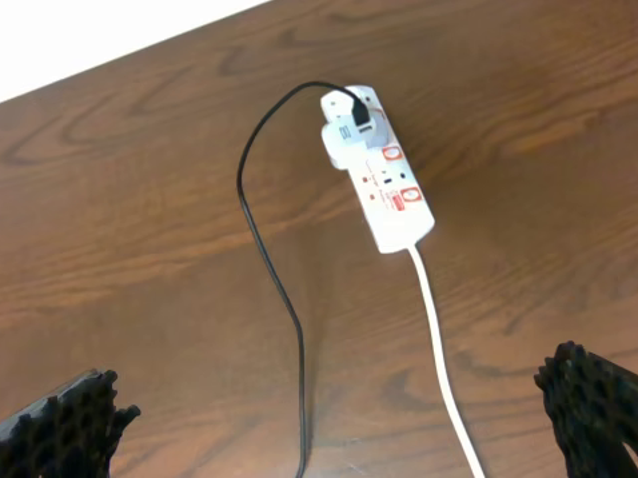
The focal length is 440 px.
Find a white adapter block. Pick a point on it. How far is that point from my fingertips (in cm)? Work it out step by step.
Where the fingertips would meet: at (314, 394), depth ~ 9.5 cm
White adapter block: at (365, 150), depth ~ 46.8 cm
Ahead = object depth - fingertip depth = 46.8 - 9.5 = 37.3 cm
Right of the fingertips ~ 5.4 cm
Down from the fingertips ~ -12.7 cm
Distance = sqrt(ahead**2 + right**2 + down**2) = sqrt(37.3**2 + 5.4**2 + (-12.7)**2) = 39.8 cm
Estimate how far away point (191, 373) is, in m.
0.463
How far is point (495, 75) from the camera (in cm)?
52.5
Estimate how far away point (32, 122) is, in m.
0.616
